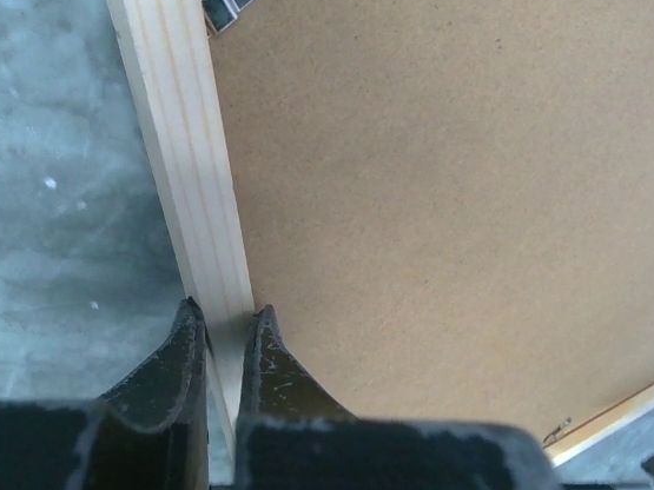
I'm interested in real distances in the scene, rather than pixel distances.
Between the spot at (639,7) and the spot at (638,325), how far is it? A rough figure will do.
=> Straight line: 211 mm.
Work out how far the spot at (296,289) is from the camera's viewpoint. A rough figure will do.
=> 184 mm.
The spot at (371,320) farther than the spot at (66,346) by? A rough figure will do.
=> About 53 mm further away.
Estimate depth: the spot at (521,444). A rough figure will do.
=> I'd say 35 mm.
From the camera's point of view, is the spot at (639,7) or the spot at (638,325) farther away?
=> I'd go with the spot at (638,325).
Could you estimate how far the spot at (290,127) is from the camera? A rough figure will do.
=> The depth is 152 mm.
Could you tell me how far apart the spot at (371,320) and the spot at (66,346) really are? A rough figure will do.
=> Around 118 mm.
Could you work out the distance between the spot at (290,127) and the spot at (521,444)? A rough figure will do.
=> 128 mm or so.
